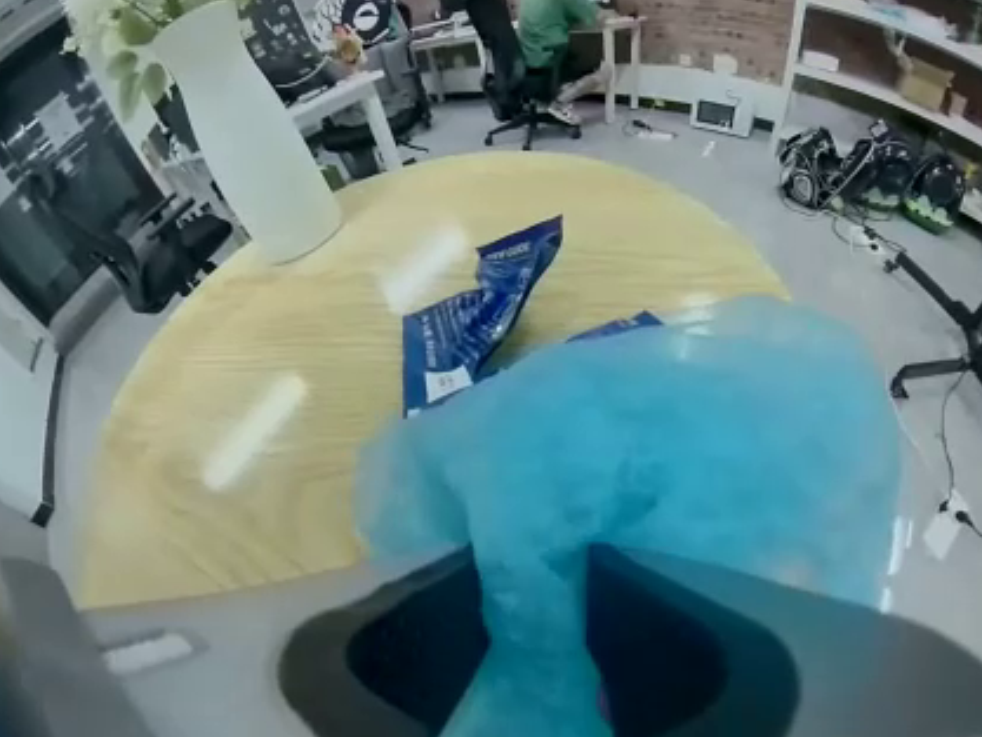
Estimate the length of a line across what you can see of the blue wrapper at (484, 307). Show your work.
Physical span ≈ 10.8 cm
Edge pixels: (404, 381), (561, 238)
Apparent span = √((561 − 404)² + (381 − 238)²) = 212 px
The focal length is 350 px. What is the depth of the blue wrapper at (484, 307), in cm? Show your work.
Distance = focal length × physical span / apparent span = 350 × 10.8 / 212 = 17.8 cm
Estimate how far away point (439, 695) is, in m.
0.07
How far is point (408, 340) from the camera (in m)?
0.20
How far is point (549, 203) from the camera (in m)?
0.29
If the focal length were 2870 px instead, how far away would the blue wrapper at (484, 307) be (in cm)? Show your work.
Distance = focal length × physical span / apparent span = 2870 × 10.8 / 212 = 146.2 cm
